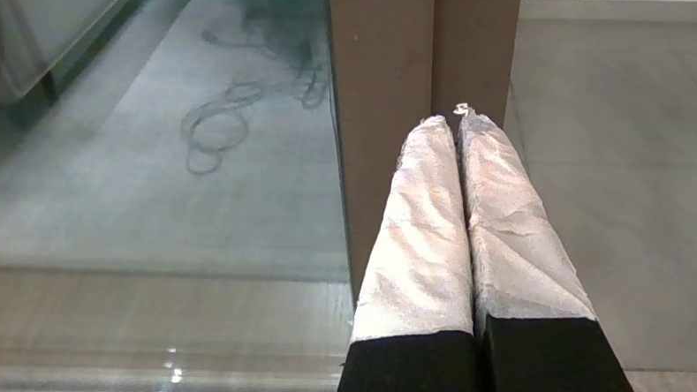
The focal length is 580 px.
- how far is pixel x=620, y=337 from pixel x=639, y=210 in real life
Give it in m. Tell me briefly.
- Pixel x=639, y=210 and pixel x=620, y=337 sit about 0.33 m from each other.
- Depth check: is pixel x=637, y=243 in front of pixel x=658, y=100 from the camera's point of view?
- Yep.
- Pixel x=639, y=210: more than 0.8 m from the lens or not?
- Yep.
